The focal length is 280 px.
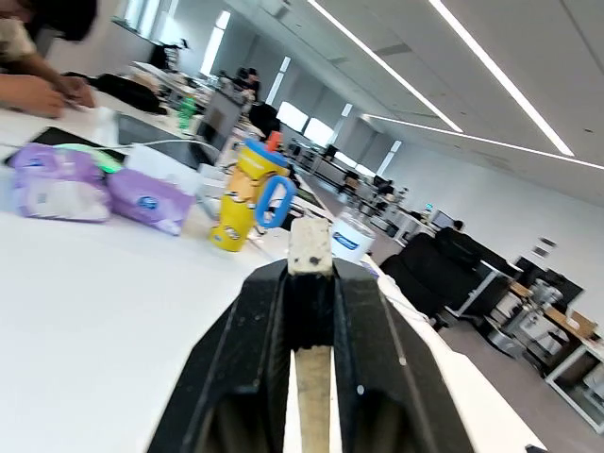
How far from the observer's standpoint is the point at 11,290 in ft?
0.86

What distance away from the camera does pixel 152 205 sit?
470mm

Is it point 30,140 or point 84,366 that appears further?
point 30,140

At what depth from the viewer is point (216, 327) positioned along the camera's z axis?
0.213 ft

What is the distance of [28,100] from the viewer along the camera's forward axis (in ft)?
1.89

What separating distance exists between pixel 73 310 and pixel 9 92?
0.56m

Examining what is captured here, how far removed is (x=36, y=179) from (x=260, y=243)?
39.6 cm

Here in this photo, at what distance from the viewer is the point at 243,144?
50.2 cm

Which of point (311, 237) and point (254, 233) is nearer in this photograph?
point (311, 237)

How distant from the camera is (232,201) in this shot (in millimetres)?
520

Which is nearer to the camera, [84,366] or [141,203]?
[84,366]

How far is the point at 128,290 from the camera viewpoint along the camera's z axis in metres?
0.34

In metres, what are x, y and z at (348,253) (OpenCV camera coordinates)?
(0.078, 0.013, 0.546)

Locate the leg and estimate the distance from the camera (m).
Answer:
[310, 256], 0.084 m

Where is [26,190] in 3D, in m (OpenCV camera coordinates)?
(-0.346, -0.070, 0.349)

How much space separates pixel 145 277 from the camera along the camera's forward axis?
1.221ft

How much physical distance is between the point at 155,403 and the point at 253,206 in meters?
0.35

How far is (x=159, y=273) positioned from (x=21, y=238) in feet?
0.48
